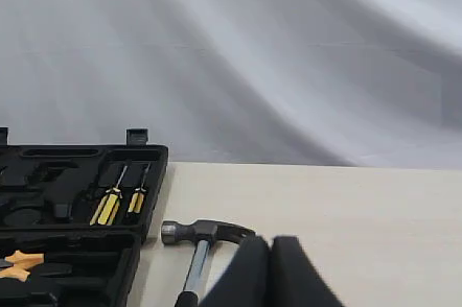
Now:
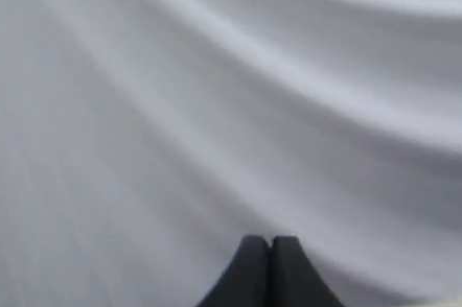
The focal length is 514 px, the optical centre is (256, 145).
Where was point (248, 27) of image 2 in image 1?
out of view
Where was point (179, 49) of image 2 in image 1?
out of view
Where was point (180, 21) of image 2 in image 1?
out of view
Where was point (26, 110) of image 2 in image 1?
out of view
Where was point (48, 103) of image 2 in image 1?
out of view
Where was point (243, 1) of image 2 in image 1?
out of view
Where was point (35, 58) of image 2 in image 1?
out of view
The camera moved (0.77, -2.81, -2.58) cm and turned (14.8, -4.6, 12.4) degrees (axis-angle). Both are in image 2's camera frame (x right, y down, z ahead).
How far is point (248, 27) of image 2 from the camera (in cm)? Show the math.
Same point in image 1: out of view, so can't triangulate
Depth by eye ≈ 79.4 cm
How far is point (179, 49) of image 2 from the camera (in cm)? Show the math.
Same point in image 1: out of view, so can't triangulate
Depth by eye ≈ 80.0 cm
